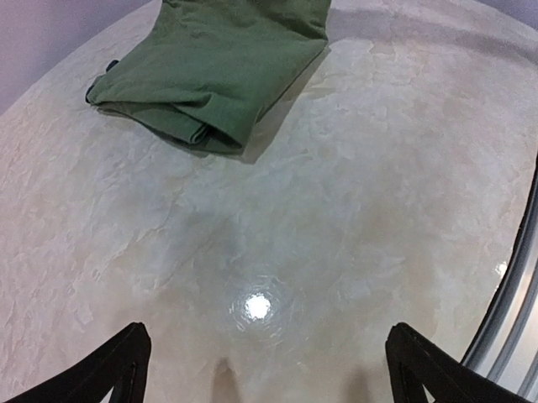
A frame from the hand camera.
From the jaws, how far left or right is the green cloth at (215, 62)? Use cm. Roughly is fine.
Left: 5cm
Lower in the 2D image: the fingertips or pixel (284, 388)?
Pixel (284, 388)
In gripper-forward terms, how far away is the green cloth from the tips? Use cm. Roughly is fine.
Around 22cm
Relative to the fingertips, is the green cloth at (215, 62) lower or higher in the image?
Higher
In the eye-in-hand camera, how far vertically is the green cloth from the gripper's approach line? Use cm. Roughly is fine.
Up: 10cm
